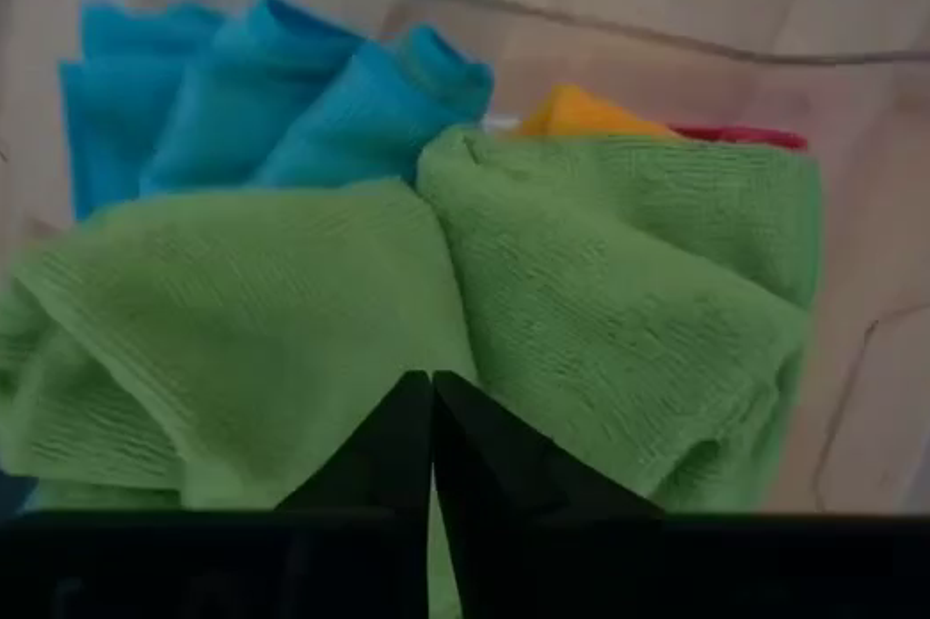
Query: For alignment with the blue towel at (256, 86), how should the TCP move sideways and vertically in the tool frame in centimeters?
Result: left by 4.6 cm and up by 5.8 cm
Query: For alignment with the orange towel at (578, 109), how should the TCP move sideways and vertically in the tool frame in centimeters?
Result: right by 4.5 cm and up by 5.2 cm
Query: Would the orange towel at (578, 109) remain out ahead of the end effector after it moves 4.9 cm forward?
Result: yes
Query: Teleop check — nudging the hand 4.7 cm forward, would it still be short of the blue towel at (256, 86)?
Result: yes
